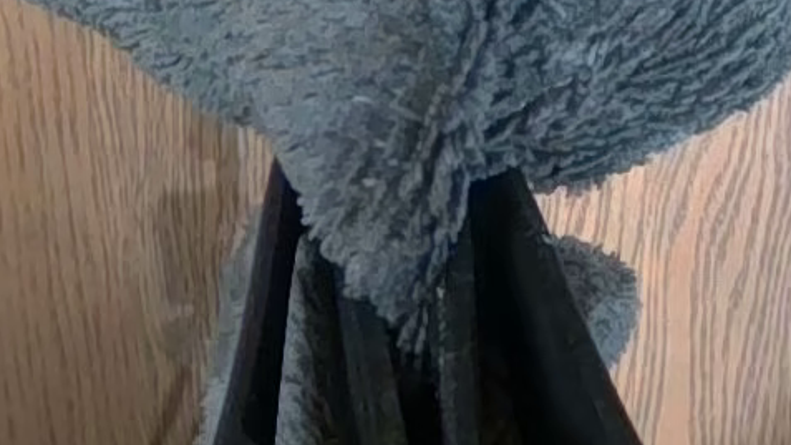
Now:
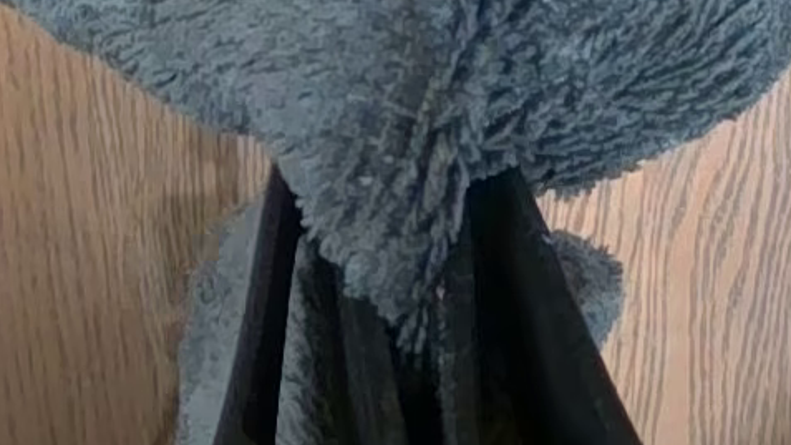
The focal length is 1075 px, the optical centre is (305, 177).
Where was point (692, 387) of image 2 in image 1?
[692, 390]
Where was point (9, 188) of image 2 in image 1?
[8, 189]
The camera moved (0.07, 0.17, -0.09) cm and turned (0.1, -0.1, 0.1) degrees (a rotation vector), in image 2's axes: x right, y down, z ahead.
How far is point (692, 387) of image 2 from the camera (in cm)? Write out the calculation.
Same point in image 1: (692, 390)
Lens distortion: small
Without the rotation = (692, 390) rotated by (-0.1, 0.1, -0.1) degrees = (695, 391)
Disparity in y = 391 - 387 = 4 px, too small to triangulate
Depth by eye ≈ 55.7 cm
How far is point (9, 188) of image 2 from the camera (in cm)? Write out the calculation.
Same point in image 1: (8, 189)
Lens distortion: small
Without the rotation = (8, 189) rotated by (-0.1, 0.1, -0.1) degrees = (10, 191)
Disparity in y = 191 - 188 = 3 px, too small to triangulate
Depth by eye ≈ 51.4 cm
